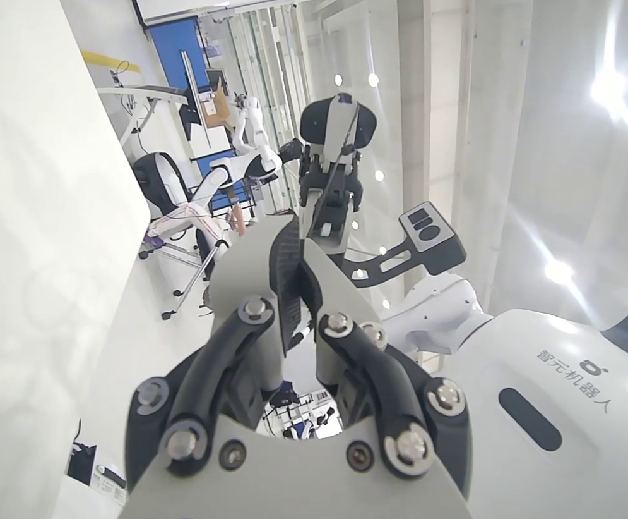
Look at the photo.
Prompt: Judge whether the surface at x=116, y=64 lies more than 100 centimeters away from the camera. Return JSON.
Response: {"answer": true}

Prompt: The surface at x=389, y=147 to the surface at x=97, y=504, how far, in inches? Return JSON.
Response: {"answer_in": 213.0}

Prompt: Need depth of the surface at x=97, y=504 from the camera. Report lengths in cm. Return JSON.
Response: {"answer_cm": 52.3}

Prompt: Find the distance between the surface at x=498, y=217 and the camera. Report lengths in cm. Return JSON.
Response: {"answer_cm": 419.9}

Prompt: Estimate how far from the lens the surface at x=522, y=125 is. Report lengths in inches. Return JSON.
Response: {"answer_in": 139.3}

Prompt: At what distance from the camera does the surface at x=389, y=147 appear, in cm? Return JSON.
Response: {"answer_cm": 509.6}

